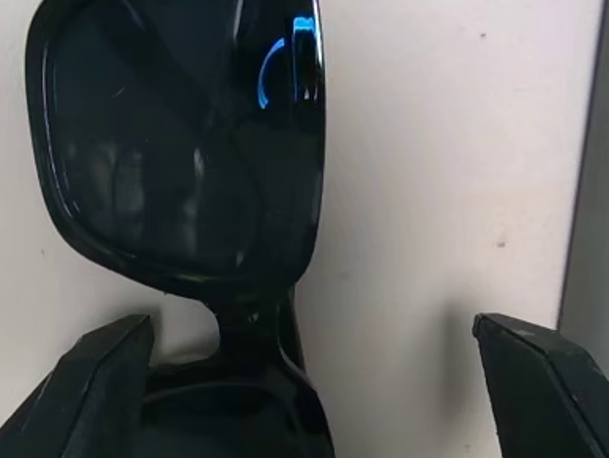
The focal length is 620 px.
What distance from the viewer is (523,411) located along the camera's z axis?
0.338 ft

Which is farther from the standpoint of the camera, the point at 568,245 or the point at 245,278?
the point at 568,245

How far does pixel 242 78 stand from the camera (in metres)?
0.11

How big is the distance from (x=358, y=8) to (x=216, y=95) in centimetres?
3.8

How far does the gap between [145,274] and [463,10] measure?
3.26 inches

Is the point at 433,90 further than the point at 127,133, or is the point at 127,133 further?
the point at 433,90

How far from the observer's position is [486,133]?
0.14 metres

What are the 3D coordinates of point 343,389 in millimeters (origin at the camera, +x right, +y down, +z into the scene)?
(9, 38, 146)

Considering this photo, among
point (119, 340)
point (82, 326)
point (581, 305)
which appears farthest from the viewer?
point (581, 305)

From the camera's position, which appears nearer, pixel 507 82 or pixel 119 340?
pixel 119 340

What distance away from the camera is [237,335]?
0.12 metres

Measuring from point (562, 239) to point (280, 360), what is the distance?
0.08 meters

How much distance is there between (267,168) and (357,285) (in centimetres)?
4.2

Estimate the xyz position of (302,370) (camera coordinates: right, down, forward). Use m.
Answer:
(-0.001, 0.029, 0.128)

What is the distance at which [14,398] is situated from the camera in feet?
0.41

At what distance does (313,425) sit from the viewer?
125mm

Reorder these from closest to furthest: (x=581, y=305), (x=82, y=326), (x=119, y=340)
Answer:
(x=119, y=340) < (x=82, y=326) < (x=581, y=305)

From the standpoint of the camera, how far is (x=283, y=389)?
12.1 centimetres

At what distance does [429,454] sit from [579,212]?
0.228 feet

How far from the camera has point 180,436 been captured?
0.396 feet

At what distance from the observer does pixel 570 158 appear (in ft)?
0.49

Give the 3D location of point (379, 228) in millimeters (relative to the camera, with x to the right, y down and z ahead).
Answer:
(16, 0, 139)
